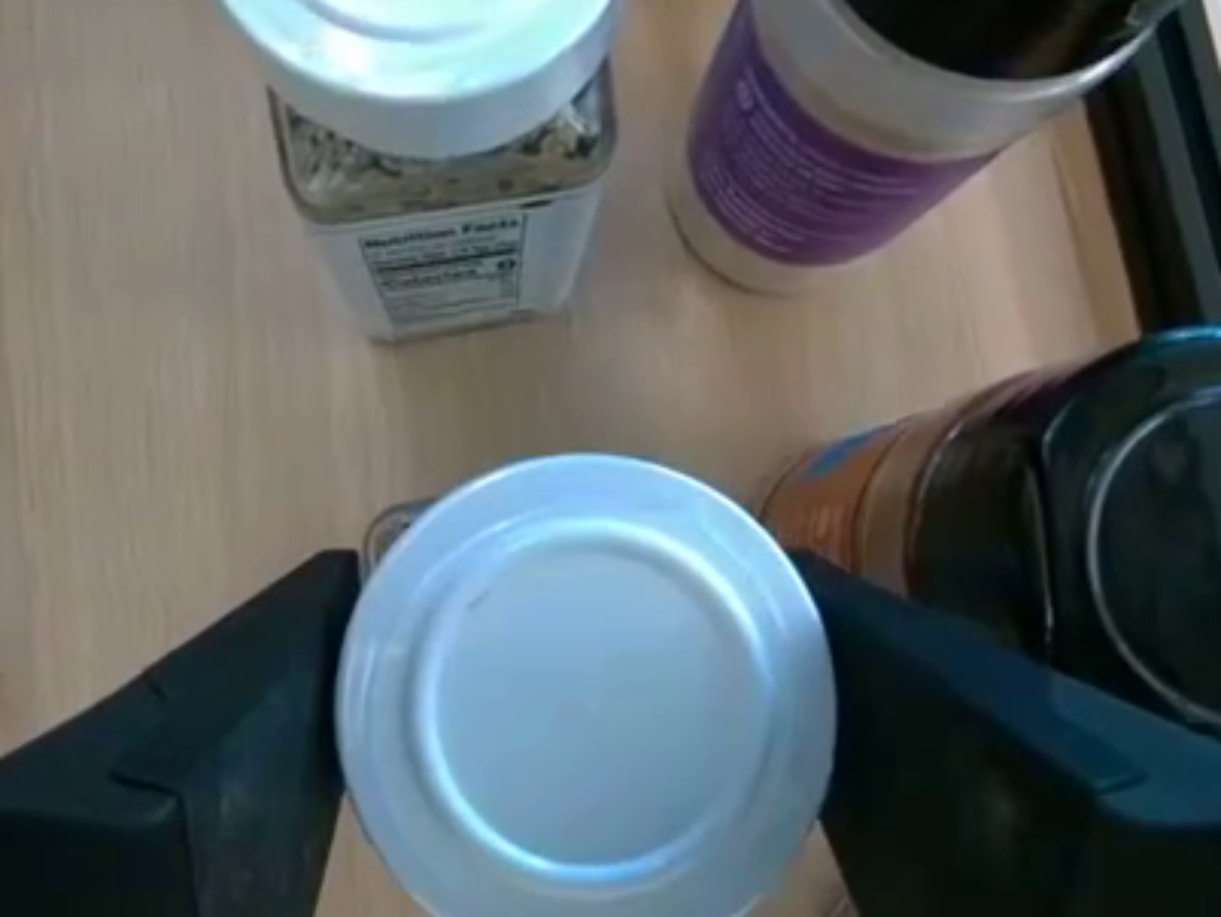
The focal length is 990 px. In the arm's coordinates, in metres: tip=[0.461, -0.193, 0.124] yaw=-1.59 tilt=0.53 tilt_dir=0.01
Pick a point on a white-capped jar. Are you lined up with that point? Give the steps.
White-capped jar: at (587, 709)
Spot straight below the gripper: (572, 588)
Error right in the picture ≈ -0.001 m
Error up in the picture ≈ -0.010 m
Picture right, in the arm's axes = (cos(yaw), sin(yaw)) = (cos(-1.59), sin(-1.59)) = (-0.019, -1.000)
Picture up, in the arm's axes = (-sin(yaw), cos(yaw)) = (1.000, -0.019)
Move = error right × picture right + error up × picture up = -0.001 × (-0.019, -1.000) + (-0.010) × (1.000, -0.019) = (-0.010, 0.001) m
Target = tip + move = (0.461, -0.193) + (-0.010, 0.001) = (0.451, -0.192) m
Distance to move = √((-0.010)² + 0.001²) = 0.010 m
Lined up (within 0.02 m)? 0.010 < 0.02, so yes
